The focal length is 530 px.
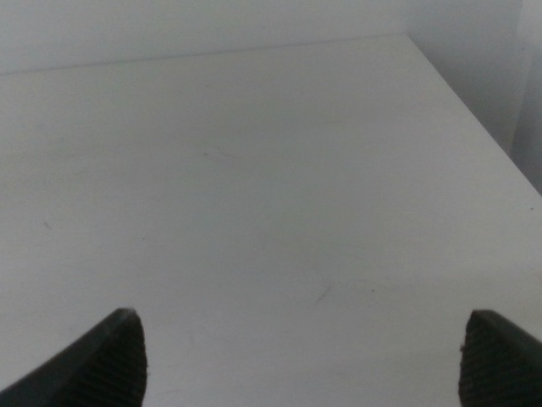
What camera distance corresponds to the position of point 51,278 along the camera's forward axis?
0.327 m

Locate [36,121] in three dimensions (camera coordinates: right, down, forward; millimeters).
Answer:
(-224, -79, 507)

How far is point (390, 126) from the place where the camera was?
0.446 m

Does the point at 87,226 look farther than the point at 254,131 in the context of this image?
No

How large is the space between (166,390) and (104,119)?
1.027 ft

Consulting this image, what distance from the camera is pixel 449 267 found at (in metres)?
0.309

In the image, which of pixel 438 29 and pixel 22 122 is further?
pixel 438 29

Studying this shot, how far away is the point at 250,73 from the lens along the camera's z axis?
56.1 centimetres

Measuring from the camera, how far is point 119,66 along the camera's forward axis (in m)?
0.604

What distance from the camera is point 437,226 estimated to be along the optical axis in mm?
338

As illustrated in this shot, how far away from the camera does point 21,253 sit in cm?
34.9

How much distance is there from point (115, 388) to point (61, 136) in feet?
1.385

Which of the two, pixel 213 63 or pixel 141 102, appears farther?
pixel 213 63

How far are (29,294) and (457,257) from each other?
0.256m

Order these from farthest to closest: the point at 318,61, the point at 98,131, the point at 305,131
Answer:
the point at 318,61
the point at 98,131
the point at 305,131

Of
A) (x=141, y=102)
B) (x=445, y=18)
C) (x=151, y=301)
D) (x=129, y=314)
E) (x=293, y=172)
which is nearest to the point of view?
(x=129, y=314)

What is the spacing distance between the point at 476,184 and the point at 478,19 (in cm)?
34.0

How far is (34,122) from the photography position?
0.505 m

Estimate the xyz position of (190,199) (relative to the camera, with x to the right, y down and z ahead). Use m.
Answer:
(-0.058, -0.003, 0.383)

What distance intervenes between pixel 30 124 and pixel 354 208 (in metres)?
0.326

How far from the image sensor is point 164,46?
1.986 ft

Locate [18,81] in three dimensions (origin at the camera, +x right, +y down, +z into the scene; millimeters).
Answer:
(-281, -136, 590)
